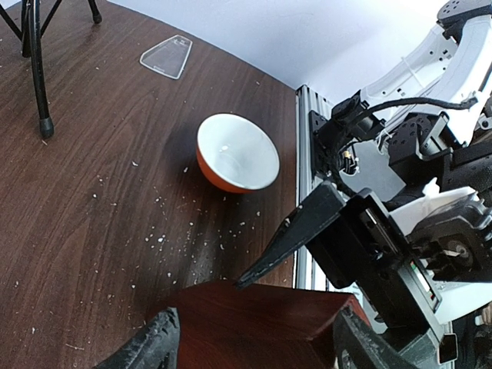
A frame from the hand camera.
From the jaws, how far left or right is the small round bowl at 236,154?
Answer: Close to 30 millimeters left.
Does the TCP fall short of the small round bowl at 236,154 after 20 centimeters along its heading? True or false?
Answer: true
